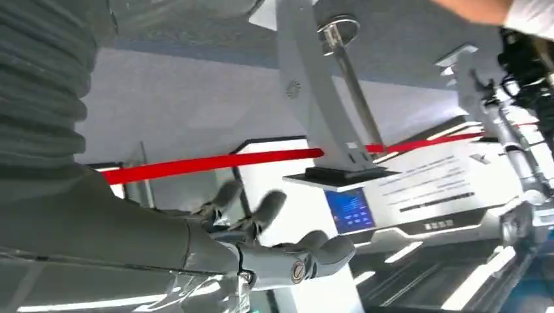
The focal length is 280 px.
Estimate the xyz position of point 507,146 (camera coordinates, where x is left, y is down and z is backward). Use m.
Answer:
(-1.335, -0.070, -1.618)

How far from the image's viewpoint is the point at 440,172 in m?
7.465

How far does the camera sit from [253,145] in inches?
137.09

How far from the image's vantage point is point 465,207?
718.2 centimetres

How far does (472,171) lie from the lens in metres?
7.037

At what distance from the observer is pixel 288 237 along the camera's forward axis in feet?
10.811

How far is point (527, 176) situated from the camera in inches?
61.55

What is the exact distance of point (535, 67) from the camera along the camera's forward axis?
1.510m

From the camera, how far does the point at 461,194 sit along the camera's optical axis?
721.4 centimetres

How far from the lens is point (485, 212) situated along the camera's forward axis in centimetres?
692.1
